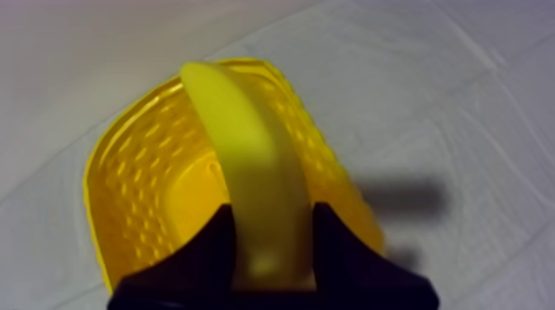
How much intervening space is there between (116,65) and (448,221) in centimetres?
39.4

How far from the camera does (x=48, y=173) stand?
14.64 inches

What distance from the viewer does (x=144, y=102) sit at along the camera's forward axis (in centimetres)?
24.3

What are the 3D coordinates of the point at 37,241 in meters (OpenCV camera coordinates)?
(-0.347, 0.119, 0.337)

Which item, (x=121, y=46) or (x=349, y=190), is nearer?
(x=349, y=190)

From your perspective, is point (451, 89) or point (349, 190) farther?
point (451, 89)

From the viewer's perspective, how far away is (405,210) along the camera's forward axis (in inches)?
11.18

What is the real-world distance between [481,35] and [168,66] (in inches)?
16.04

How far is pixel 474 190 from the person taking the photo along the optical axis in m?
0.278

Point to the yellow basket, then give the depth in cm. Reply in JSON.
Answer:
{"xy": [141, 185], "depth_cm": 28.2}

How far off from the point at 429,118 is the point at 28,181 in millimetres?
557

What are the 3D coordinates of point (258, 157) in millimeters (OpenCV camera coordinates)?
(-11, 0, 125)

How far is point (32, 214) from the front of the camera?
353mm

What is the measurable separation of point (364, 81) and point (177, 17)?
0.726 ft

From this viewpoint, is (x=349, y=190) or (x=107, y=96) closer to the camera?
(x=349, y=190)

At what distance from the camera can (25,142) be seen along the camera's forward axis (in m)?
0.329

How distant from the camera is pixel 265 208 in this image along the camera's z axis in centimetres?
12.3

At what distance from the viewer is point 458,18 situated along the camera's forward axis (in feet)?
1.180

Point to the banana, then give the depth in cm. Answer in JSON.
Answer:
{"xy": [252, 165], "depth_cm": 12.5}
